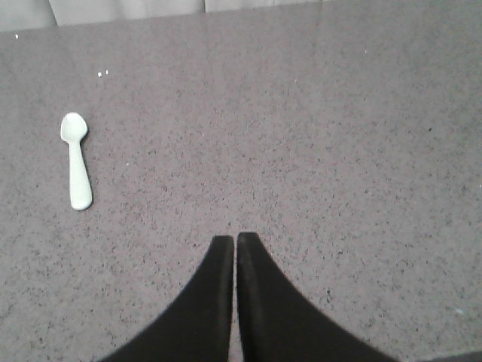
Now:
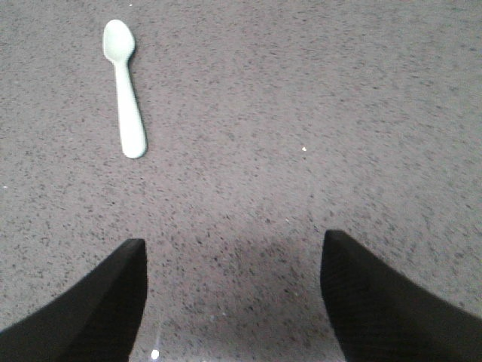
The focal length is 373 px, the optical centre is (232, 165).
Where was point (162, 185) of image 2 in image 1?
[104, 228]
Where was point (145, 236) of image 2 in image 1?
[87, 268]
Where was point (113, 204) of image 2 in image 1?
[59, 246]
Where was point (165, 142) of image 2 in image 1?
[109, 196]
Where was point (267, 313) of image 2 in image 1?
hidden
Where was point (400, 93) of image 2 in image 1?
[292, 152]
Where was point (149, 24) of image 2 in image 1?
[100, 116]
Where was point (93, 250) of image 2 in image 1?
[37, 285]
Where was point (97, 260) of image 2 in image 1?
[41, 292]
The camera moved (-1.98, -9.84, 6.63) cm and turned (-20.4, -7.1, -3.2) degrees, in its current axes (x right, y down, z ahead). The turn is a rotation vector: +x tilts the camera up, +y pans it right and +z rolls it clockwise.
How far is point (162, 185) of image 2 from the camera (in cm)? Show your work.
Same point in image 1: (104, 228)
Lens distortion: small
Corrected for the turn = (104, 228) rotated by (20.4, 7.1, 3.2) degrees = (154, 88)
Disparity in y = 88 − 185 = -97 px
Pixels from centre = 88 − 165 = -77 px
Depth = (focal length × move down − pixels from centre × move ahead) / disparity = (373 × (-9.84) − (-77) × 6.63) / (-97) = (-3670.32 − (-510.51)) / (-97) = -3159.81 / (-97) = 32.6 cm
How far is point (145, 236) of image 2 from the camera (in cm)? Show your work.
Same point in image 1: (87, 268)
Lens distortion: small
Corrected for the turn = (87, 268) rotated by (20.4, 7.1, 3.2) degrees = (140, 125)
Disparity in y = 125 − 236 = -111 px
Pixels from centre = 125 − 165 = -40 px
Depth = (focal length × move down − pixels from centre × move ahead) / disparity = (373 × (-9.84) − (-40) × 6.63) / (-111) = (-3670.32 − (-265.2)) / (-111) = -3405.12 / (-111) = 30.7 cm
